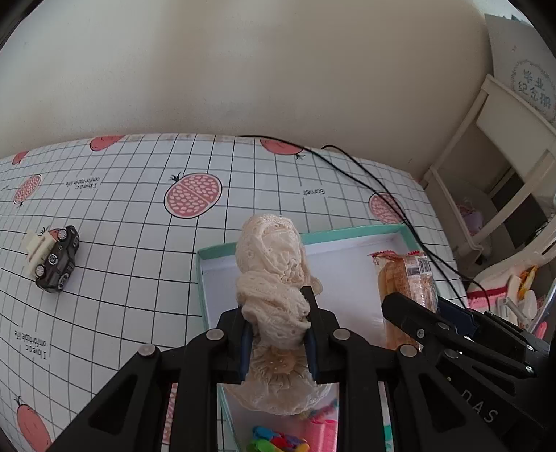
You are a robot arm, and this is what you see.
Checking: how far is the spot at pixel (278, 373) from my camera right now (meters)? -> 0.085 m
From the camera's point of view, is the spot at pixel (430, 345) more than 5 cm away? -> yes
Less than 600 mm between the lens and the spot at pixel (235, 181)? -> yes
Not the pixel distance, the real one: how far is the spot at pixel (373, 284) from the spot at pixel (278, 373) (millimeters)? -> 156 mm
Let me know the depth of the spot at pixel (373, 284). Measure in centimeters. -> 20.7 cm
